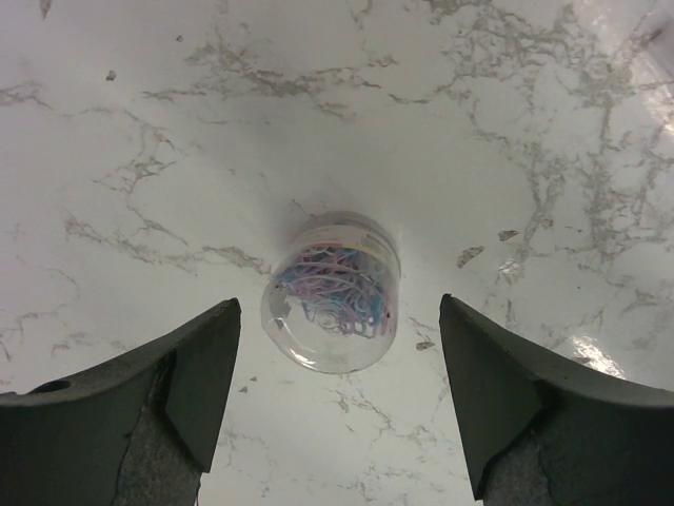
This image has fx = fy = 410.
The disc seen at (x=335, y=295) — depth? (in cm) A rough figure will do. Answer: 17
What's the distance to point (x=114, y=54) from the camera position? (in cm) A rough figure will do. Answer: 19
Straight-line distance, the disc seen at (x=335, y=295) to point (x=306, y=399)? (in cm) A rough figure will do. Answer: 13
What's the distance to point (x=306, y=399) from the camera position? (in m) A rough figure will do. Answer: 0.27
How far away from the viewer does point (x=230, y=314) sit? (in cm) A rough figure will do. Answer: 13
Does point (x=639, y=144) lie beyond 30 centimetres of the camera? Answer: No.
